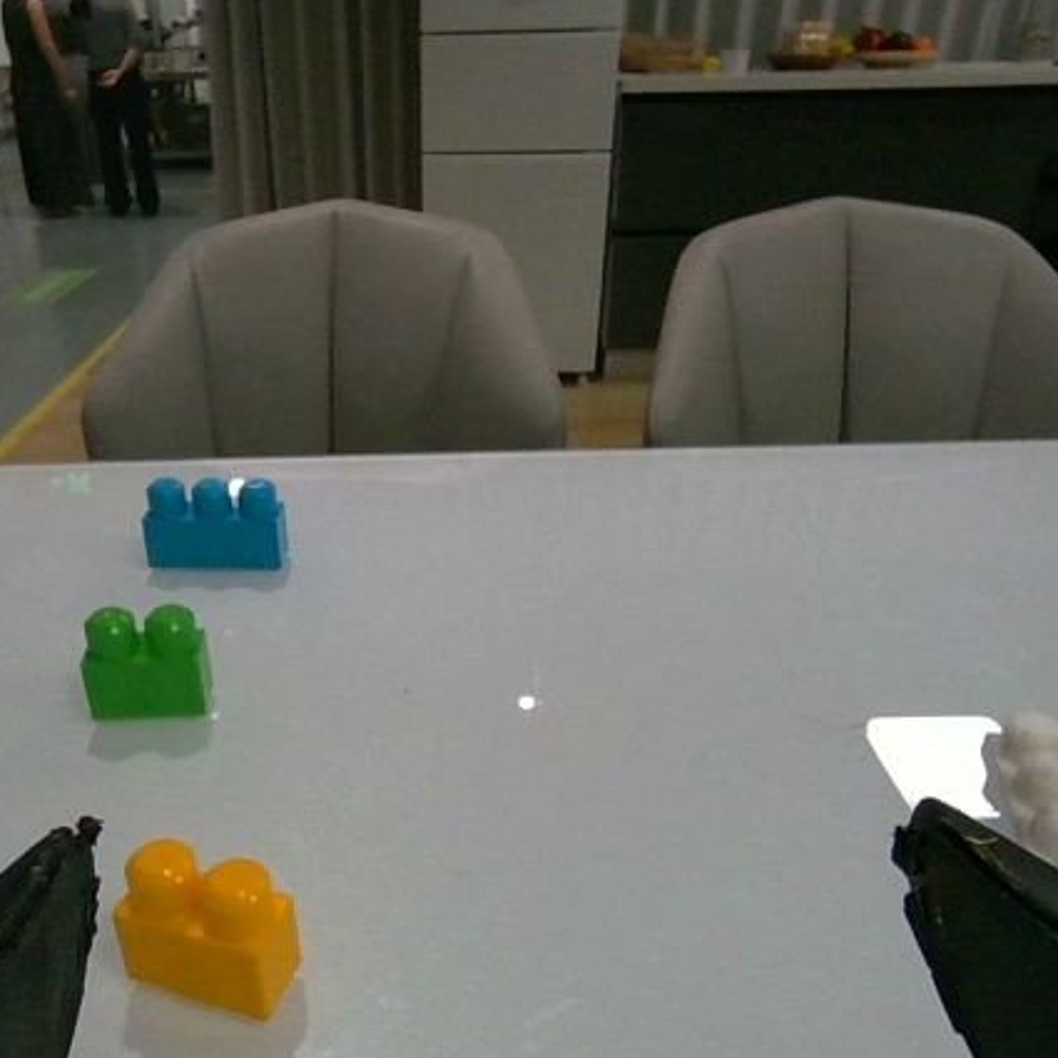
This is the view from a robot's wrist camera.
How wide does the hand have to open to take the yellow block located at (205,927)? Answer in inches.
2.8 in

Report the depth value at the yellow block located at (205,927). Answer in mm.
369 mm

